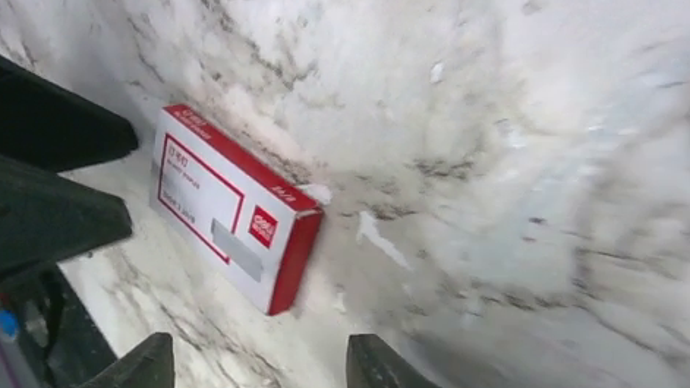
How far do the fingertips need to slide left or right to match up with the small white cardboard staple box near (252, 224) (inches)?
0.1 inches to the left
In gripper-forward terms, how far away is the small white cardboard staple box from the tips?
A) 0.9 inches
B) 1.6 inches
B
